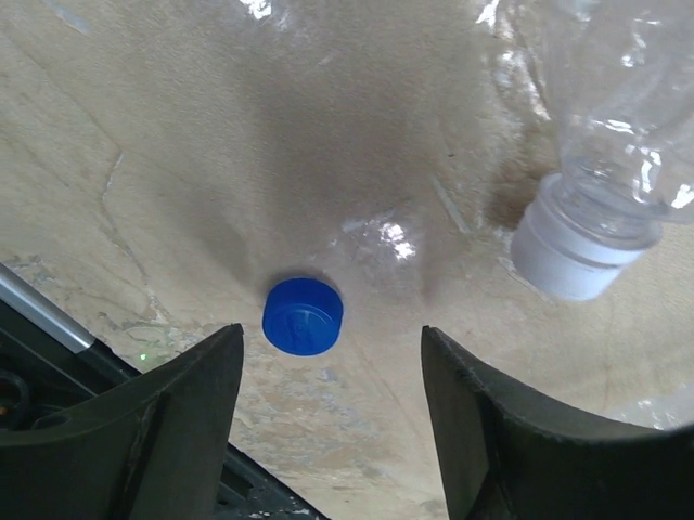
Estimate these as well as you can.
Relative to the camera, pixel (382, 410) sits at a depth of 20.4 cm.
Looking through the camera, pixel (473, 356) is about 10.9 cm away.
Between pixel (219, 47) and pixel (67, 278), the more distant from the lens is pixel (67, 278).
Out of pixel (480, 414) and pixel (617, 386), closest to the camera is pixel (480, 414).
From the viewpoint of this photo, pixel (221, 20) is 10.8 cm away.
